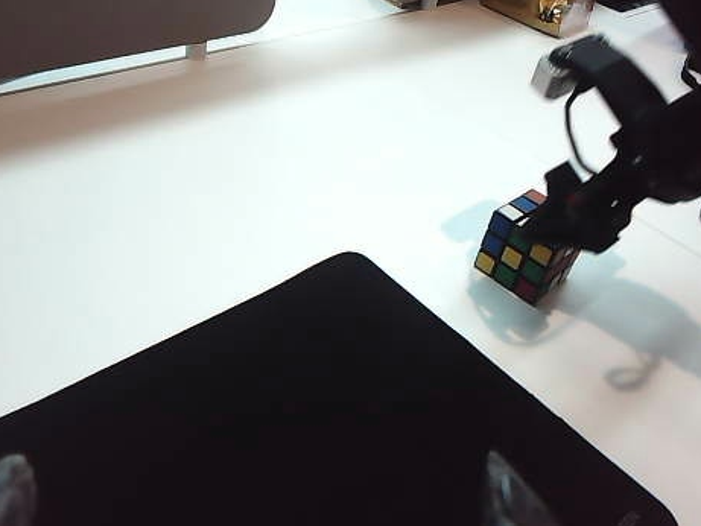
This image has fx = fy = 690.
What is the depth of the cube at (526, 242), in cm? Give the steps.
Real size ≈ 7.8 cm
Opposite edges: (491, 218), (568, 271)
Size in the image = √((568 − 491)² + (271 − 218)²) = 93 px
Distance from the camera = focal length × real size / size in the image = 690 × 7.8 / 93 = 57.9 cm
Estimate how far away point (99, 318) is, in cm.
46.8
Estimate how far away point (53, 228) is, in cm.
53.1
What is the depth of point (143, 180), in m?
0.60
